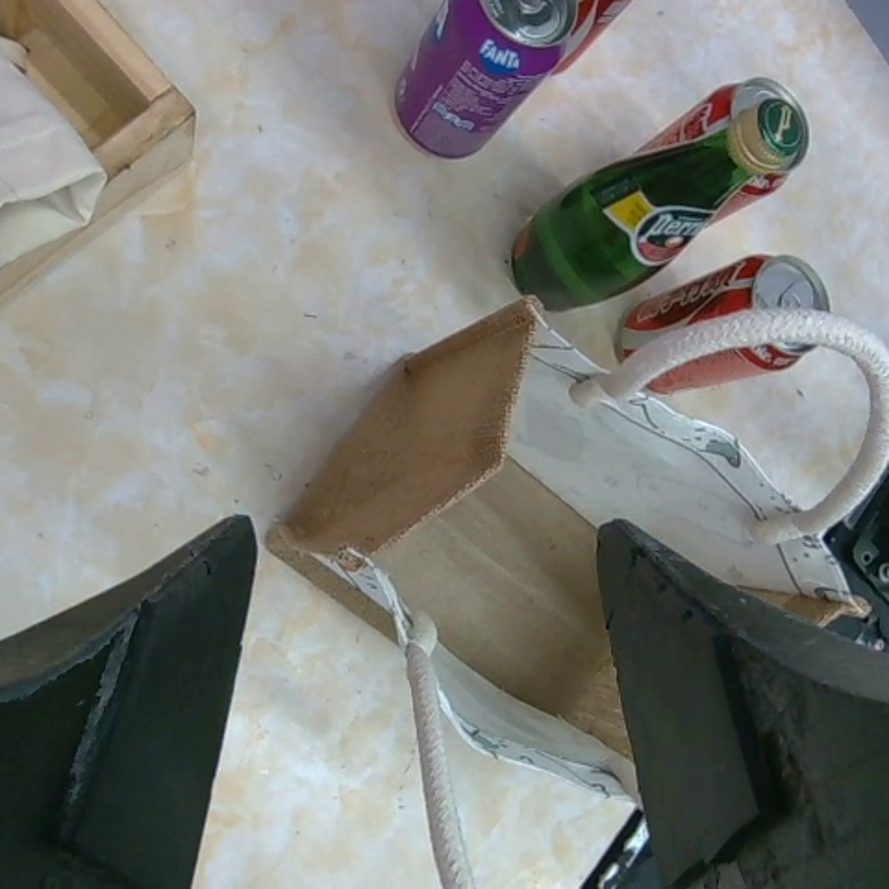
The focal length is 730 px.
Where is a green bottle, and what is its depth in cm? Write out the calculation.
Position in the image: (617, 226)
Edge pixels: (635, 156), (684, 245)
Size in the image = sqrt((684 - 635)^2 + (245 - 156)^2) = 102 px
True size: about 5.0 cm
Distance = focal length * true size / size in the image = 730 * 5.0 / 102 = 35.8 cm
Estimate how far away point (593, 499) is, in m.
0.426
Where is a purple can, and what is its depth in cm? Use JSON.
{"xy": [484, 54], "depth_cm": 34.6}
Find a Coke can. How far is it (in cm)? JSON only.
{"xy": [756, 282], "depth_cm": 37.6}
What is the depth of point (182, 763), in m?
0.106
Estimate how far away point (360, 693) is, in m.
0.401
